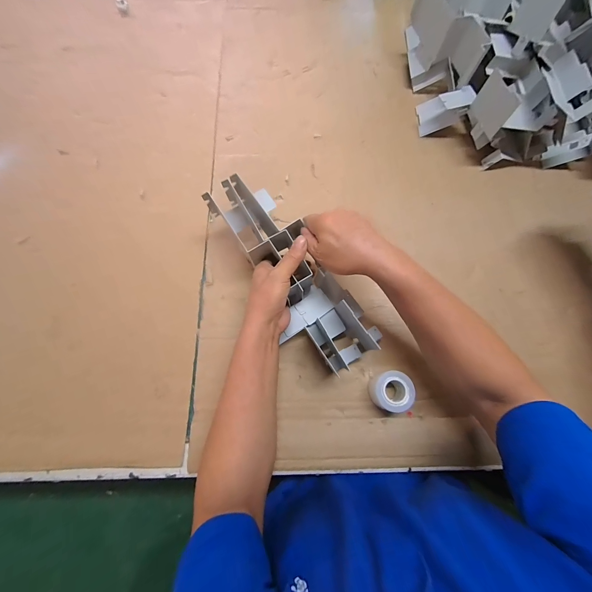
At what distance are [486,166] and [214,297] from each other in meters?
0.59

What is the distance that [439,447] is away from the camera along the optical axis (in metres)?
0.41

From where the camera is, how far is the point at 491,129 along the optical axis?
1.621 ft

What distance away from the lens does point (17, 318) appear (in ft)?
2.03

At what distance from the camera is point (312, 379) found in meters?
0.44

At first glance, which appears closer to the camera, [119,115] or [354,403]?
[354,403]

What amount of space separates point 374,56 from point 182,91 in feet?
1.46

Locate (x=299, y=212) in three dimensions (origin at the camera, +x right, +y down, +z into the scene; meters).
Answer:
(0.006, -0.158, 0.521)

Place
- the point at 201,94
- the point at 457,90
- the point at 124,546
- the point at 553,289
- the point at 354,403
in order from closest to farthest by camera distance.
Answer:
the point at 354,403 → the point at 553,289 → the point at 457,90 → the point at 201,94 → the point at 124,546

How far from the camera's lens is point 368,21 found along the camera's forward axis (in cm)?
66.5

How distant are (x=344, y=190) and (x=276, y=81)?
0.970 feet

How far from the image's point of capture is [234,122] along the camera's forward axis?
1.882 ft

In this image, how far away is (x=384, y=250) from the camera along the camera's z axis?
12.80 inches

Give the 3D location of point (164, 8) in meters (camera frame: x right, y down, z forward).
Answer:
(-0.321, -0.702, 0.670)

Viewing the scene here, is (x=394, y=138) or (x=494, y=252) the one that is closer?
(x=494, y=252)

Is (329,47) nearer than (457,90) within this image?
No

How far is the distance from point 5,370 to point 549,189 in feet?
3.65

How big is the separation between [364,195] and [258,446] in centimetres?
46.8

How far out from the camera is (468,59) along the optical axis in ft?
1.72

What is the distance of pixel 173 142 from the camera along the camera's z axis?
56.2cm

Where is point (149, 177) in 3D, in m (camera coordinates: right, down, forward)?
(-0.281, -0.228, 0.527)

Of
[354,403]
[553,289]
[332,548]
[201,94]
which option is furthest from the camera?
[201,94]

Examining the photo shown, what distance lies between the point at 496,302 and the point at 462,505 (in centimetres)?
35.5
